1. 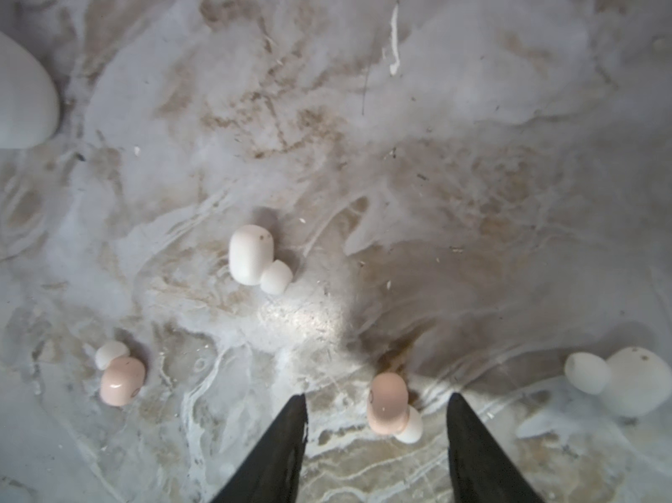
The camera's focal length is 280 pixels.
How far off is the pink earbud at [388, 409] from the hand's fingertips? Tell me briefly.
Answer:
About 1.6 cm straight-line.
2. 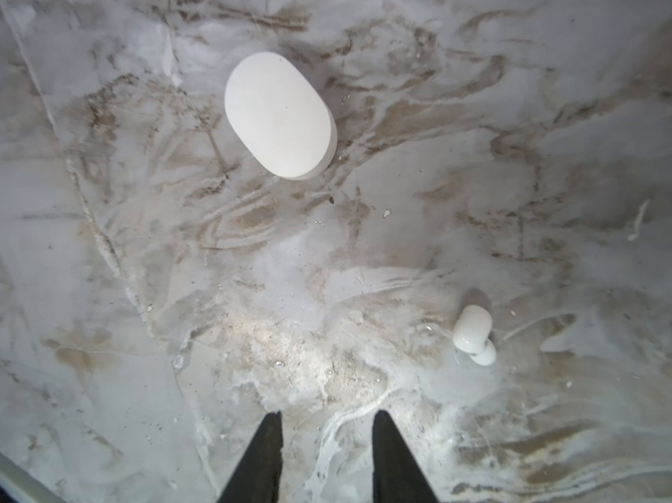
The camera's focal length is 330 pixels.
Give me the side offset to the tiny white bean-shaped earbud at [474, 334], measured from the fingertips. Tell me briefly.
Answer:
Something like 6.9 cm to the right.
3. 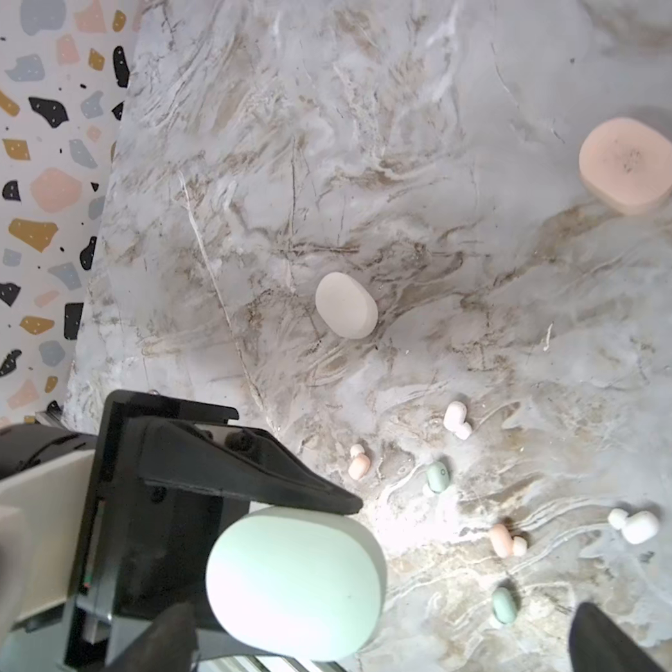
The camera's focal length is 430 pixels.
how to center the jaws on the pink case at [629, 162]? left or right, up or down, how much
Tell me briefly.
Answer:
Shift it 15.3 cm to the right and 8.1 cm up.
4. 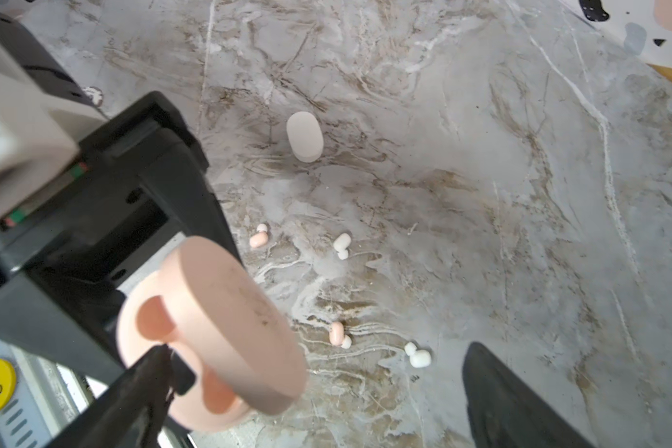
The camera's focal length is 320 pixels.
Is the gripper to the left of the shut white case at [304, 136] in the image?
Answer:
no
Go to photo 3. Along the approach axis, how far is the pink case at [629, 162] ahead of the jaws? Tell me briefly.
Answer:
It's 22.4 cm.
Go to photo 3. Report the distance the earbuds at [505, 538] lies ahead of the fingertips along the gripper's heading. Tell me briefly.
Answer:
About 16.3 cm along the axis.
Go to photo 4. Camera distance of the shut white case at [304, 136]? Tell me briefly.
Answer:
Roughly 39.5 cm.
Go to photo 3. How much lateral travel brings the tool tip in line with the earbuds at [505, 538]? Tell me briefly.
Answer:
About 9.0 cm to the right, I think.
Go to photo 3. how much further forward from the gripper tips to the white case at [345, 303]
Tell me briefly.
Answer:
Around 28.9 cm to go.
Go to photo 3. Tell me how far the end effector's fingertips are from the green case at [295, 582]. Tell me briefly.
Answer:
approx 5.1 cm
